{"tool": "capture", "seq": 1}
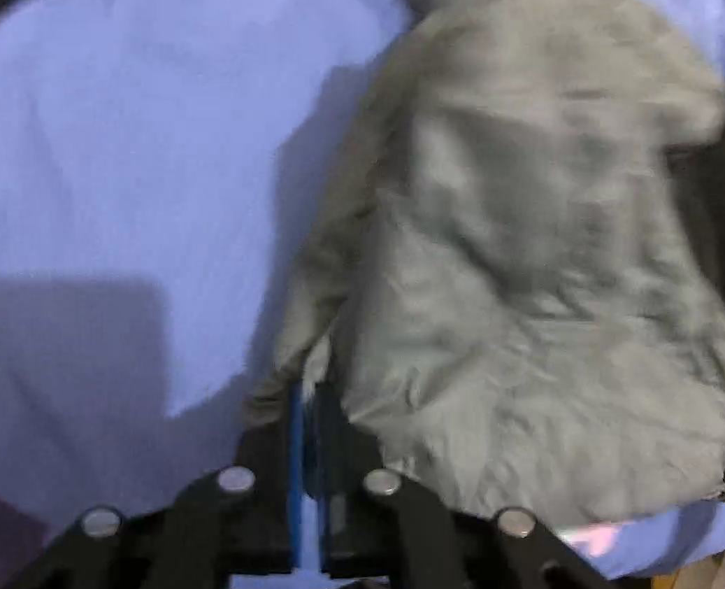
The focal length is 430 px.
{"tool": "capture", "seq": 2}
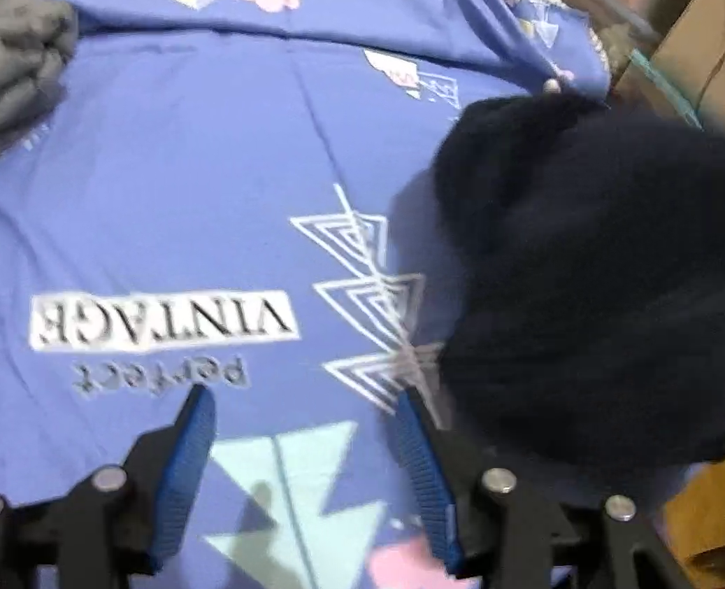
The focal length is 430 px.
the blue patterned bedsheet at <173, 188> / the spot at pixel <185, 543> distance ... 9.7 inches
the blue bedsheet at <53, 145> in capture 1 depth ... 5.7 inches
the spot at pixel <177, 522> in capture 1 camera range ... 2.4 inches
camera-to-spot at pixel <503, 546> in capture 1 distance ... 2.4 inches
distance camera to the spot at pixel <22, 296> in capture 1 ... 5.2 inches
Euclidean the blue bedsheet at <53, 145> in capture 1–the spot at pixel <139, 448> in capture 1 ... 5.3 inches
